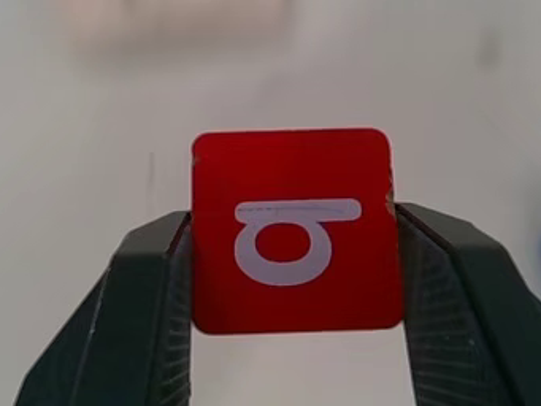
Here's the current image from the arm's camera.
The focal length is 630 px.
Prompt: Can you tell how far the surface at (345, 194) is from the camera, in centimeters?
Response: about 10.0 centimeters

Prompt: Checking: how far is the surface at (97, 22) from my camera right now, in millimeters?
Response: about 179 millimeters

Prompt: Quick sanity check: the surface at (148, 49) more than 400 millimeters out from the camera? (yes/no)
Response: no

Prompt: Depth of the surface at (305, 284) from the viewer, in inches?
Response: about 3.8 inches

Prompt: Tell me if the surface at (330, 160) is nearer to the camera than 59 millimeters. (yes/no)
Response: no

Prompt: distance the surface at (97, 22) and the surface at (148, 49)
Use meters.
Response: about 0.017 meters

